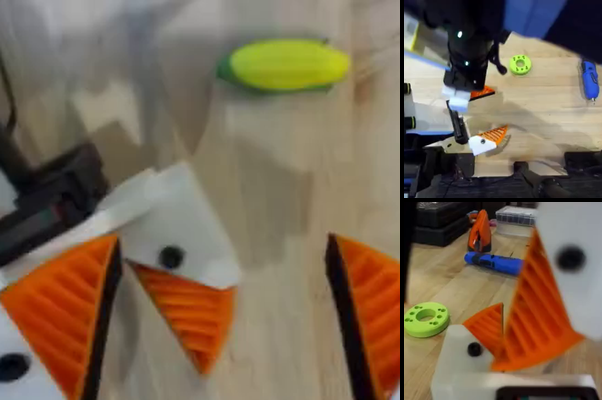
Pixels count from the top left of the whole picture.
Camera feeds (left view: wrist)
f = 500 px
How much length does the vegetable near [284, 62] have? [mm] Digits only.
89

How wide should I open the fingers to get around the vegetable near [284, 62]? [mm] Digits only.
34

